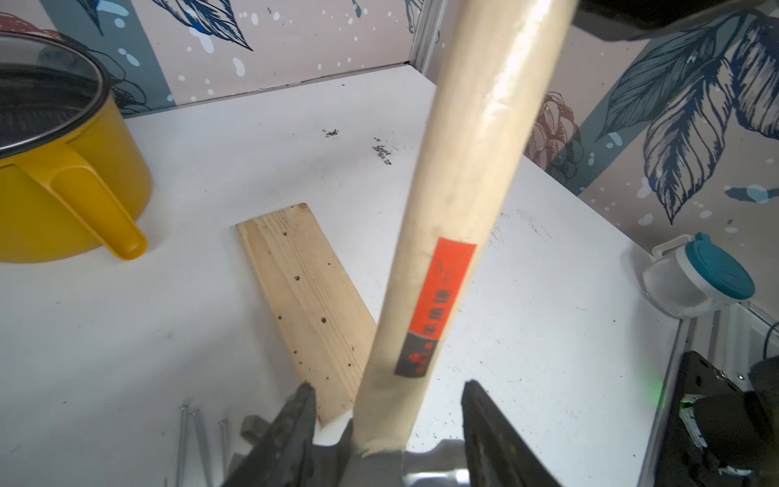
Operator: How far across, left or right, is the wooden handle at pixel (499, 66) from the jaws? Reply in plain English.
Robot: Around 31 mm to the right.
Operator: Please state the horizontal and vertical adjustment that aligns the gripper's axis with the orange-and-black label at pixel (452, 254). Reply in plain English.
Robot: It's 22 mm to the right and 41 mm up.
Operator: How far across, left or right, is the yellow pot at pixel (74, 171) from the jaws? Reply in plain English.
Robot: Around 228 mm to the left.
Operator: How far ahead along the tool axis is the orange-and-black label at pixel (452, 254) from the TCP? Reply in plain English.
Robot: That'd be 20 mm.
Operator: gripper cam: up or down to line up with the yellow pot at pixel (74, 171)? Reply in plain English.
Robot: That's a move up.
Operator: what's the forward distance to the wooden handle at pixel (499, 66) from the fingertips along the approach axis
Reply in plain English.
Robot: 25 mm from the fingertips.
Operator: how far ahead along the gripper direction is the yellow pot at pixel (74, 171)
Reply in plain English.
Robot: 136 mm from the fingertips.
